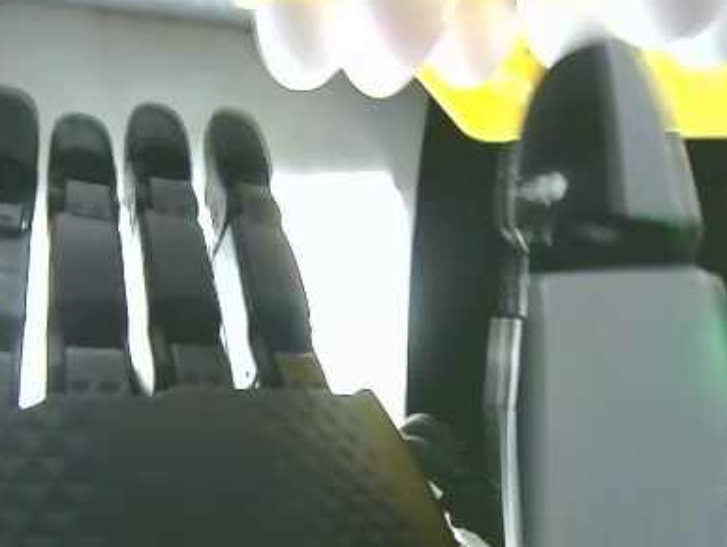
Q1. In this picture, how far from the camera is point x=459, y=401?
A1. 61.7 cm.

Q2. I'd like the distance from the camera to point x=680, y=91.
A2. 25.8 cm.

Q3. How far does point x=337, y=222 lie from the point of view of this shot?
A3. 50.5 cm.

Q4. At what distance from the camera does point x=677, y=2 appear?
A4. 14.9 cm.

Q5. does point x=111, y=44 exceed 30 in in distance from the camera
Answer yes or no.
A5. No.

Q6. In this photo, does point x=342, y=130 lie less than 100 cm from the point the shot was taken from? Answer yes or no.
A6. Yes.

